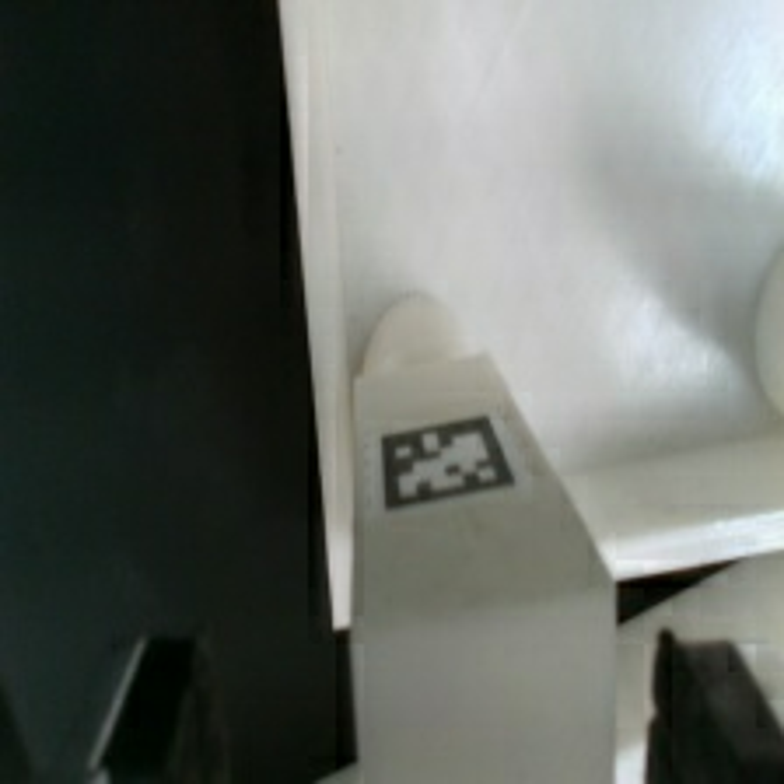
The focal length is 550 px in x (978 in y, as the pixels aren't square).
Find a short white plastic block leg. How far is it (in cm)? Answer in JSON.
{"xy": [484, 638], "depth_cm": 6.3}
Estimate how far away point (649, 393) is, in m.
0.16
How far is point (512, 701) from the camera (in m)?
0.06
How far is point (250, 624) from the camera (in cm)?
17.6
